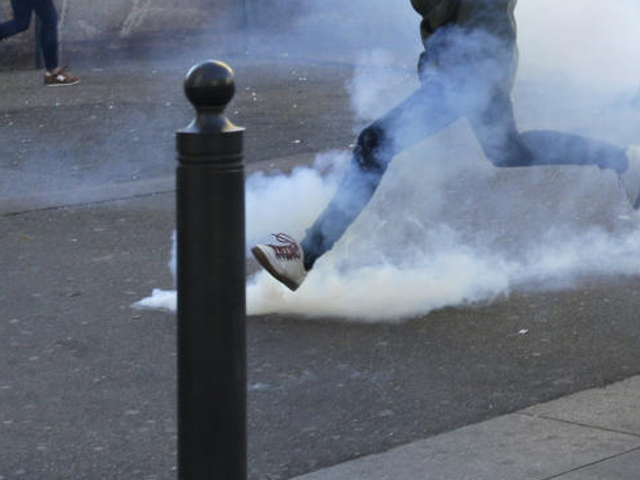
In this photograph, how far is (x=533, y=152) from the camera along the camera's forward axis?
516 centimetres

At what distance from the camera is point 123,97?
11069 millimetres

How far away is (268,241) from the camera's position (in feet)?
16.6

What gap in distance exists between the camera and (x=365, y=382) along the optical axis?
14.1 feet

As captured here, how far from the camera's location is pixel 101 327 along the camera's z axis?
16.2 ft

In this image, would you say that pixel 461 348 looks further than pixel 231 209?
Yes

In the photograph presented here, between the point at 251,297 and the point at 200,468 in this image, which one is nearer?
the point at 200,468

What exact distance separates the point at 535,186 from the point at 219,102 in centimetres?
456

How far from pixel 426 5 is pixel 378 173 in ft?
1.79

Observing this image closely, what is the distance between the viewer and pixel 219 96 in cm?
258

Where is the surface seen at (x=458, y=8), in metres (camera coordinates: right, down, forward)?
(0.42, -0.71, 4.83)

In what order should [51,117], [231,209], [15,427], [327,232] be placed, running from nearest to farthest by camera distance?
[231,209] < [15,427] < [327,232] < [51,117]

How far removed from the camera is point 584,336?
183 inches

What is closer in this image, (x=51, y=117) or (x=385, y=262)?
(x=385, y=262)

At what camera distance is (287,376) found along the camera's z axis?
4382 mm

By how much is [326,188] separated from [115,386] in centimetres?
152

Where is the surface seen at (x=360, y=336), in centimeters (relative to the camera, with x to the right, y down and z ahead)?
(12, 29, 476)

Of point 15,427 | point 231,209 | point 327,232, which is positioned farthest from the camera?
point 327,232

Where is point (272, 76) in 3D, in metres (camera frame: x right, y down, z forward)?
(-0.36, -1.26, 12.34)

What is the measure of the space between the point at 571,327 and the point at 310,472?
138 centimetres

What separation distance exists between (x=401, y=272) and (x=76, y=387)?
1348mm

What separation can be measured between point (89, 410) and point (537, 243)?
228cm

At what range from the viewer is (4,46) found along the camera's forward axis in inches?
513
